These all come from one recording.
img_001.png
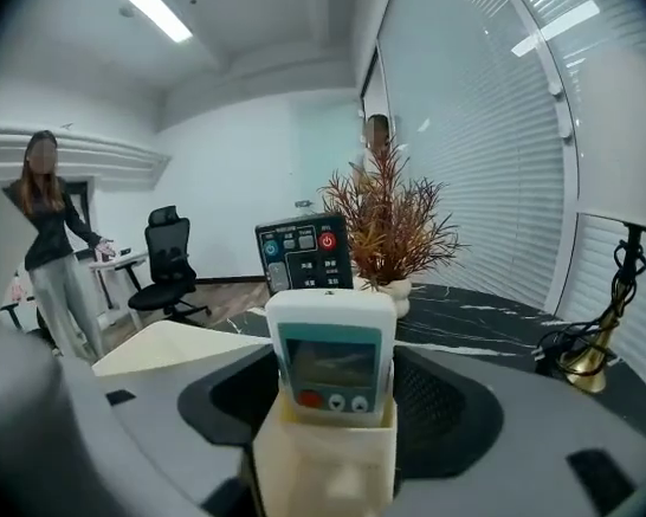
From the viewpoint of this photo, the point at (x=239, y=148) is 2.02 metres away.
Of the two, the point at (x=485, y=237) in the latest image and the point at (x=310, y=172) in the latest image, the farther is the point at (x=310, y=172) in the latest image.
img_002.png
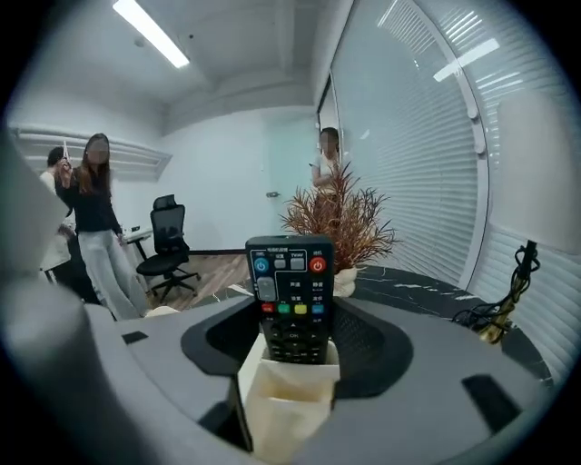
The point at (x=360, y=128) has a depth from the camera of 0.75 metres.
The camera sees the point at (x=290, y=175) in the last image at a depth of 2.08 metres.
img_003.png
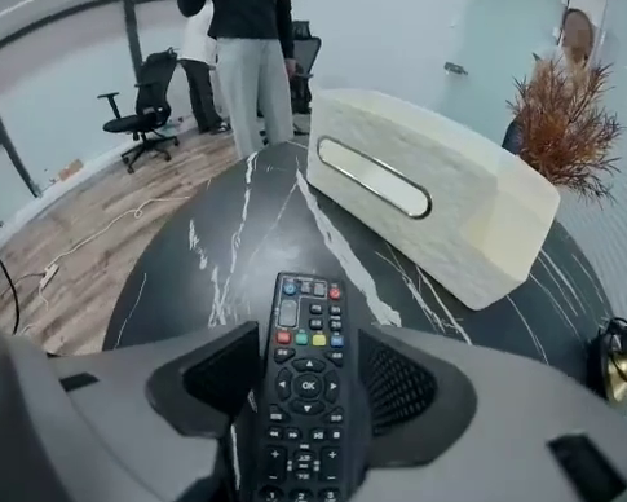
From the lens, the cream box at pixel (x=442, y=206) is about 0.13 metres away.
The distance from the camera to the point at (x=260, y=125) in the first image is 1.94 metres.
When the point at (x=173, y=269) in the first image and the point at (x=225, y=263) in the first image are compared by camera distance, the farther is the point at (x=225, y=263) in the first image.
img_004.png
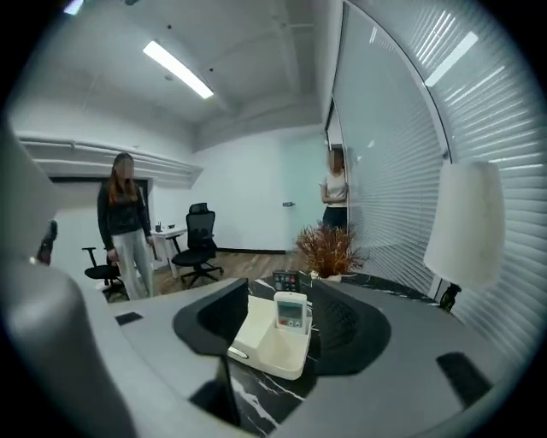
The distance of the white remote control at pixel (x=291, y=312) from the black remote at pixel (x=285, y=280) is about 0.06 metres.
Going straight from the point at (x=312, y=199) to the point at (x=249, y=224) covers 1.35 metres.
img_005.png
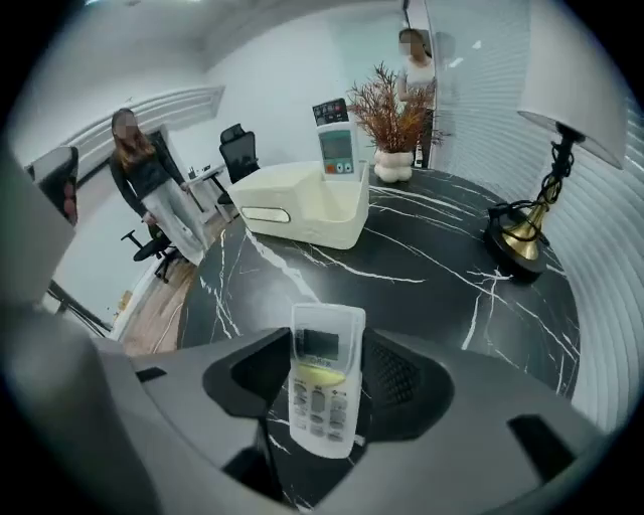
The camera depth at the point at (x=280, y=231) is 0.28 metres.
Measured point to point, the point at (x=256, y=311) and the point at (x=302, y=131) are 2.61 metres apart.
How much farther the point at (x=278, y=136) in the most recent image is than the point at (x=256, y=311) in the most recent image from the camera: 1.85 metres.
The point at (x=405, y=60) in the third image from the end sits 1.35 metres from the camera.
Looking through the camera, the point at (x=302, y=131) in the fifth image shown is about 1.91 metres away.
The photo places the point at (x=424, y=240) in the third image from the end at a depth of 0.16 metres.
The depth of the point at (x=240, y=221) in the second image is 2.26 metres.
